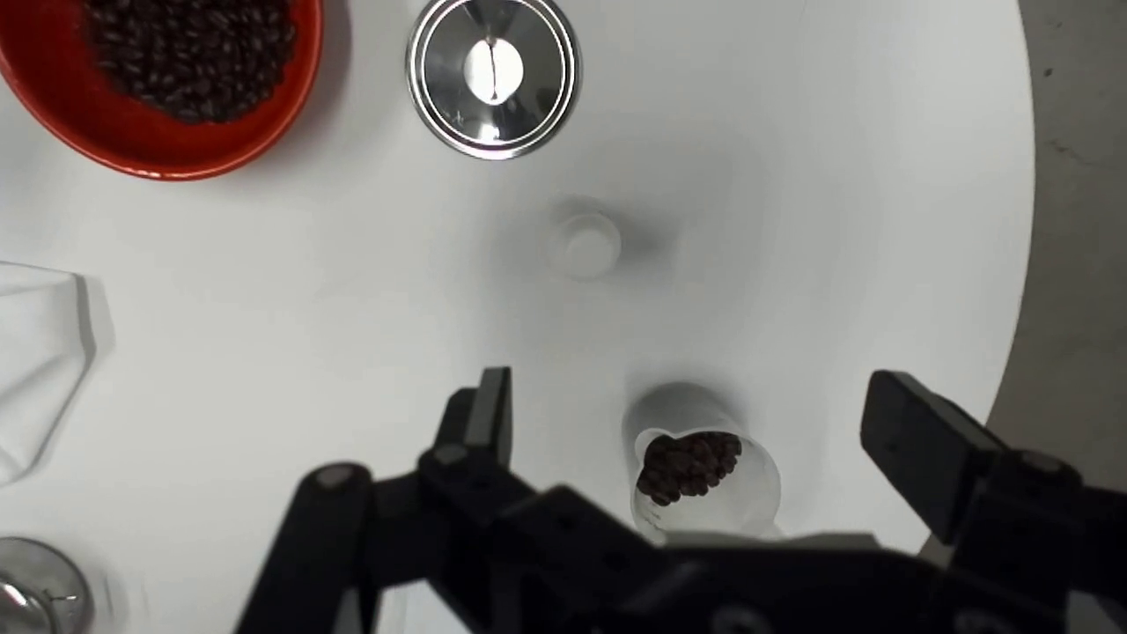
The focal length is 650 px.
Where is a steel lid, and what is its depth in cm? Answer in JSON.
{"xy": [490, 49], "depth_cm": 36.8}
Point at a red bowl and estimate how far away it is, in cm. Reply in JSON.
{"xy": [127, 135], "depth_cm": 34.4}
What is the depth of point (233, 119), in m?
0.36
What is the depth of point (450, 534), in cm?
11.3
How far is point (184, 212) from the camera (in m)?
0.39
